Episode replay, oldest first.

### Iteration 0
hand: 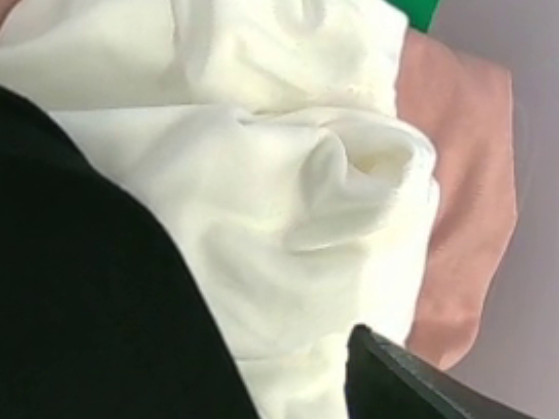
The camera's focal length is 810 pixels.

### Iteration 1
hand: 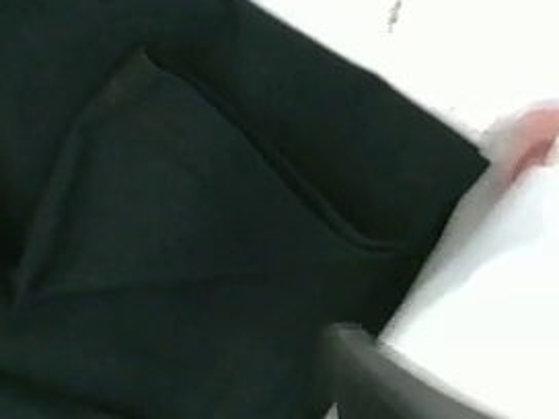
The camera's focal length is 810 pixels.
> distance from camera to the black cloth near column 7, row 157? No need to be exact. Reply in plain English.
In this image, the depth of the black cloth near column 7, row 157 is roughly 24 centimetres.
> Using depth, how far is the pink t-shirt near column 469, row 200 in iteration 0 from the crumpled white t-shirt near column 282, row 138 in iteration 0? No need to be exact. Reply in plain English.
A straight line from the pink t-shirt near column 469, row 200 in iteration 0 to the crumpled white t-shirt near column 282, row 138 in iteration 0 would be 12 centimetres long.
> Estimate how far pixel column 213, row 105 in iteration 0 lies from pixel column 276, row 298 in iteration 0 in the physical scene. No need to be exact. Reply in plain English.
The segment joining pixel column 276, row 298 in iteration 0 and pixel column 213, row 105 in iteration 0 has a length of 6 centimetres.
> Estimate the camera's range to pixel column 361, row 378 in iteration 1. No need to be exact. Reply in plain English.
Pixel column 361, row 378 in iteration 1 is at a depth of 13 centimetres.
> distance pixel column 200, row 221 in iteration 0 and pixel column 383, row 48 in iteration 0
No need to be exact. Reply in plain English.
The direct distance between pixel column 200, row 221 in iteration 0 and pixel column 383, row 48 in iteration 0 works out to 7 centimetres.
